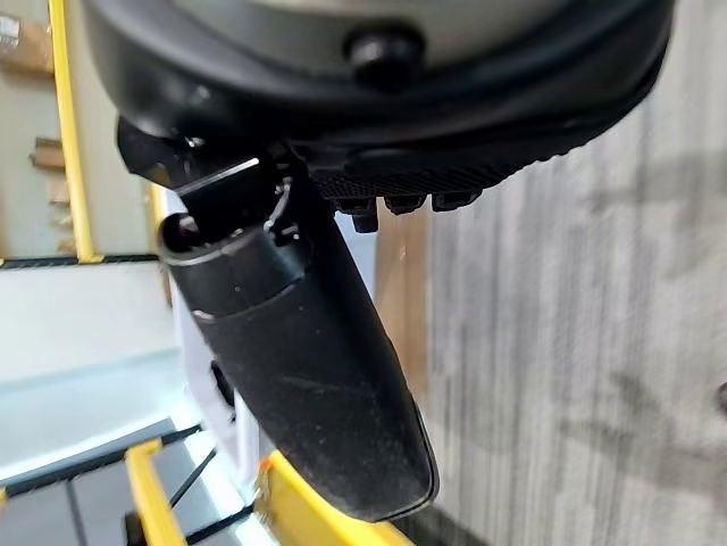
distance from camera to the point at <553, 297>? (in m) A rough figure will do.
0.63 metres
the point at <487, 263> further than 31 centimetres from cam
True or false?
true
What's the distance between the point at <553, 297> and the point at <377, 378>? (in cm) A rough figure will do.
65 centimetres
